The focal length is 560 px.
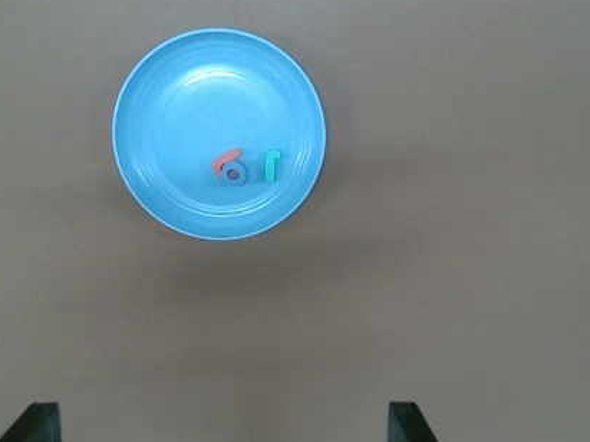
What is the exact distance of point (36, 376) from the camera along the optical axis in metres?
0.588

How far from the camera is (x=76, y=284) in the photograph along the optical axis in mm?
562

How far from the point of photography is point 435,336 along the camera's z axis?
60.8 centimetres

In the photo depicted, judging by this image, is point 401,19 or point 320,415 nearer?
point 401,19

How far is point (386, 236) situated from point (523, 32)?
0.759 ft

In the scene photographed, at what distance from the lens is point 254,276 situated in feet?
1.884

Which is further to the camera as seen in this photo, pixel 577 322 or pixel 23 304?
pixel 577 322

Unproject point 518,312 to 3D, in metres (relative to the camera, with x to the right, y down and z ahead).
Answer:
(0.237, 0.096, 0.608)

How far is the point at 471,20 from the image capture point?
52.0 centimetres

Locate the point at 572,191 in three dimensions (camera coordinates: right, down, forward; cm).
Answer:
(27.8, -3.0, 57.5)

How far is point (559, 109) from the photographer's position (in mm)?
550

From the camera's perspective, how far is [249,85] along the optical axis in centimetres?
51.4

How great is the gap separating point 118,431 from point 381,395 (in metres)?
0.294

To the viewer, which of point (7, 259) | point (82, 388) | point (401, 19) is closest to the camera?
point (401, 19)

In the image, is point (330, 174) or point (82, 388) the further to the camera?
point (82, 388)

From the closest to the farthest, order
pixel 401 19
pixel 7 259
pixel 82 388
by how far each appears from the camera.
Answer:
pixel 401 19 < pixel 7 259 < pixel 82 388

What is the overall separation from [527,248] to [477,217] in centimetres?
6.6

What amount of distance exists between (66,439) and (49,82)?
392 mm

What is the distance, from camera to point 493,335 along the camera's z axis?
2.011ft

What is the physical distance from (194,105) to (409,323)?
318 millimetres

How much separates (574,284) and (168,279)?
42.6cm

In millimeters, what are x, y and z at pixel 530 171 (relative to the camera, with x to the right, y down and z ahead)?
(233, -50, 565)

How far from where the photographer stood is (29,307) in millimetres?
566
